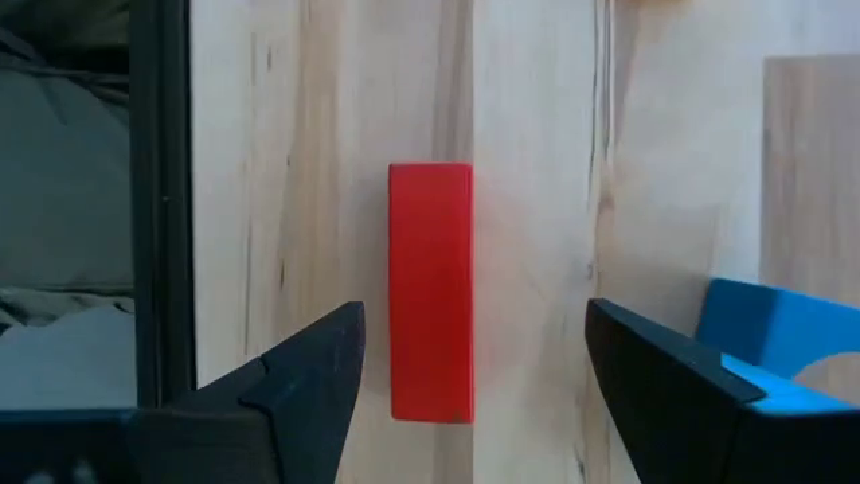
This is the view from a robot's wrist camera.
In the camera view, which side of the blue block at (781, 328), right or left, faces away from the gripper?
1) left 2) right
2)
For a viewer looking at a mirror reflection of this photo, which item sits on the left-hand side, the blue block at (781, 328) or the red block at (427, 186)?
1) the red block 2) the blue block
2)
